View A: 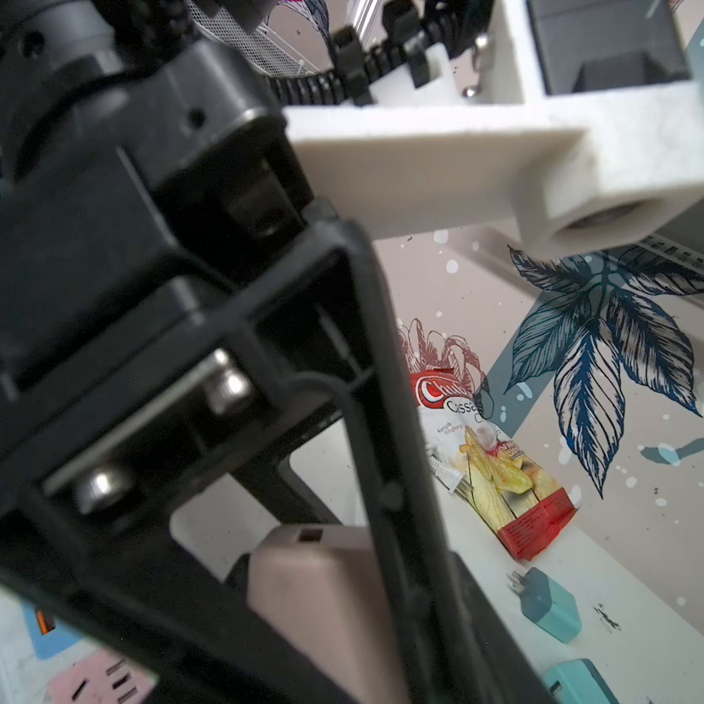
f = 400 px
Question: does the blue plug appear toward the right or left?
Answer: right

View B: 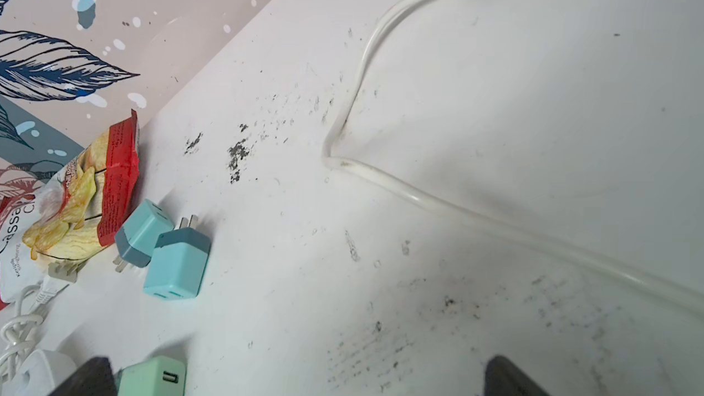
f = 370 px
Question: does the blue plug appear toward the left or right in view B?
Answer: left

